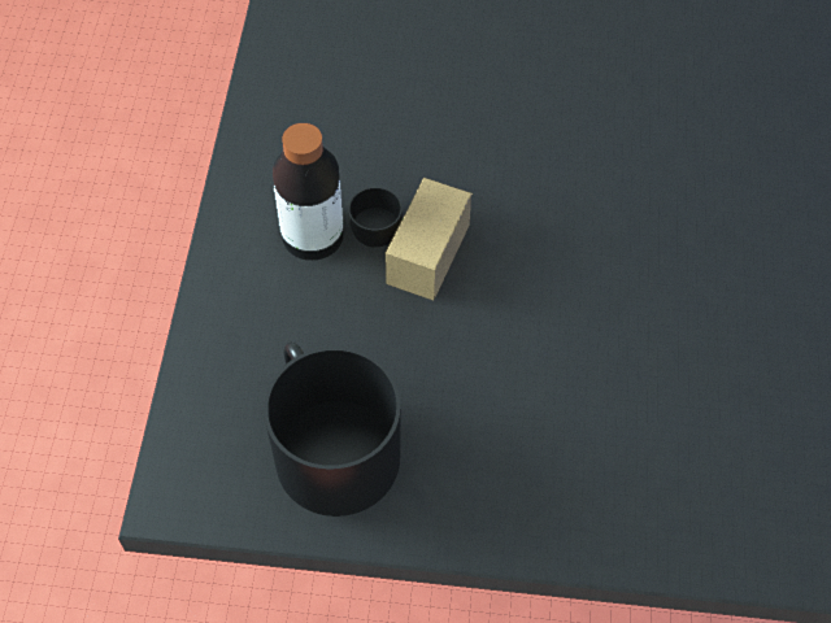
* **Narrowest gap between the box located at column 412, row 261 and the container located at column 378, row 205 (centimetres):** 0.8
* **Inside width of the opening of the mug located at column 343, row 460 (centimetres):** 9.0
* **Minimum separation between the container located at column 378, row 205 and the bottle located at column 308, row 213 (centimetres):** 0.5
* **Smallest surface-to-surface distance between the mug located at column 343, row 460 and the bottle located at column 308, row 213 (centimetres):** 11.4
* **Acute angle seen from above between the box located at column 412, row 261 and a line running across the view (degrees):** 68
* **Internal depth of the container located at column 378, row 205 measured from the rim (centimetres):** 2.6
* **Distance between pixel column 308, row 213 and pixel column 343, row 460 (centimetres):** 19.8
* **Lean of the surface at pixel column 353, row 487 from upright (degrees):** 0
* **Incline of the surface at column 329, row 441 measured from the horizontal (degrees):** 0
